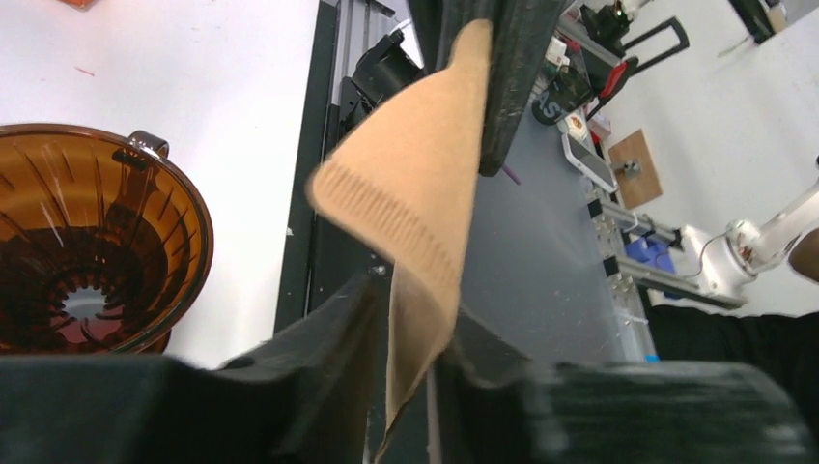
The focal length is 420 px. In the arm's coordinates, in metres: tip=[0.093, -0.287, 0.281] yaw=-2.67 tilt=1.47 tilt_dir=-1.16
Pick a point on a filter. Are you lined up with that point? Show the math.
Filter: at (414, 193)
Going straight down, the gripper lands at: (248, 404)
Error right in the image ≈ -0.033 m (as if seen from straight overhead; perspective puts the point's pixel right of the landing spot)
Error up in the image ≈ -0.018 m (as if seen from straight overhead; perspective puts the point's pixel above the landing spot)
Image right, in the arm's axes = (cos(yaw), sin(yaw)) = (cos(-2.67), sin(-2.67)) = (-0.891, -0.454)
Image up, in the arm's axes = (-sin(yaw), cos(yaw)) = (0.454, -0.891)
Move = error right × image right + error up × image up = -0.033 × (-0.891, -0.454) + (-0.018) × (0.454, -0.891) = (0.021, 0.031) m
Target = tip + move = (0.093, -0.287) + (0.021, 0.031) = (0.114, -0.256) m
Length of the move = √(0.021² + 0.031²) = 0.037 m
Lined up (within 0.02 m)? 0.037 ≥ 0.02, so no
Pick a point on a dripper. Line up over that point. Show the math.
Dripper: at (91, 242)
Going straight down, the gripper lands at: (248, 404)
Error right in the image ≈ -0.117 m
Error up in the image ≈ 0.042 m
Image right, in the arm's axes = (cos(yaw), sin(yaw)) = (cos(-2.67), sin(-2.67)) = (-0.891, -0.454)
Image up, in the arm's axes = (-sin(yaw), cos(yaw)) = (0.454, -0.891)
Move = error right × image right + error up × image up = -0.117 × (-0.891, -0.454) + 0.042 × (0.454, -0.891) = (0.123, 0.016) m
Target = tip + move = (0.093, -0.287) + (0.123, 0.016) = (0.216, -0.271) m
Length of the move = √(0.123² + 0.016²) = 0.124 m
Lined up already (within 0.02 m)? 0.124 ≥ 0.02, so no
